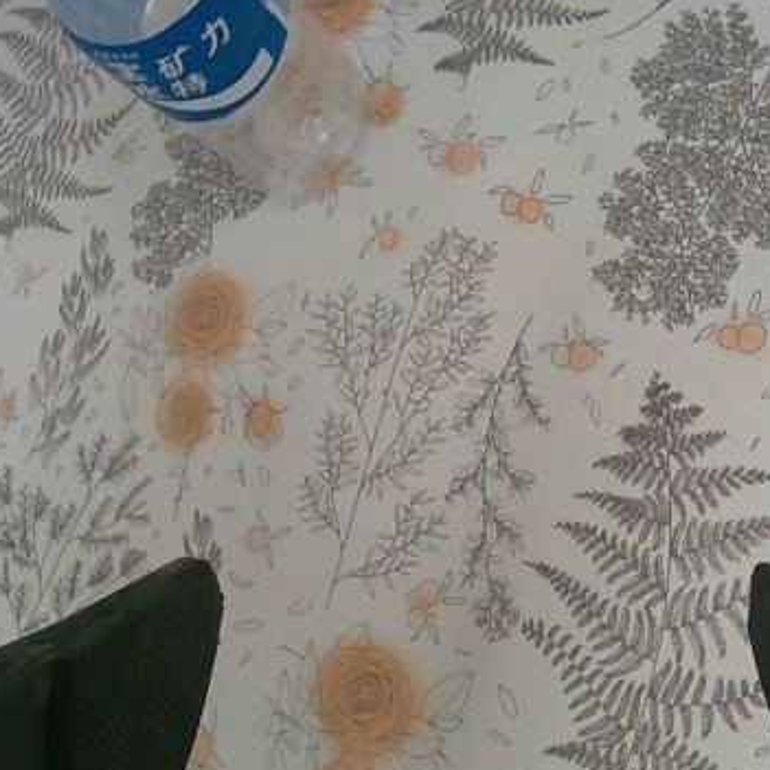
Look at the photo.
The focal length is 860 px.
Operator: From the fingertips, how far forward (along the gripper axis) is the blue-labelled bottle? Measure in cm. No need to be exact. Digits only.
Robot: 18
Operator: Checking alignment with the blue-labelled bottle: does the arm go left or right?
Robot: left
